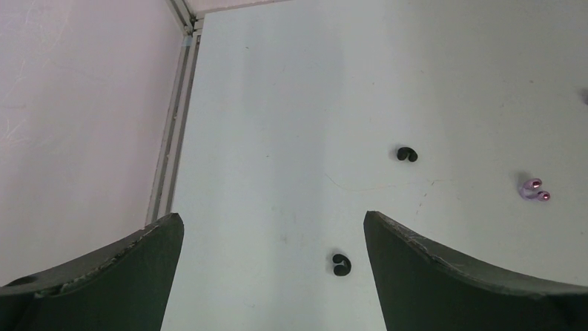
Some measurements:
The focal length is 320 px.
Would moving the gripper 0.3 m in its pointing direction leave it still before the shiny rounded pale purple earbud at pixel x=529, y=194? (Y/N)
N

Would moving the gripper 0.1 m in its pointing direction leave it still before the black earbud at pixel x=342, y=269? (Y/N)
N

how much do we shift the wrist sideways to center the fingers on the shiny rounded pale purple earbud at pixel x=529, y=194
Report lengths in metres. Round it. Reply in plain English.
Just about 0.31 m to the right.

Side offset from my fingertips to the black earbud at pixel x=342, y=269 (metres)? Round it. Reply in plain English.
From here, 0.08 m to the right.

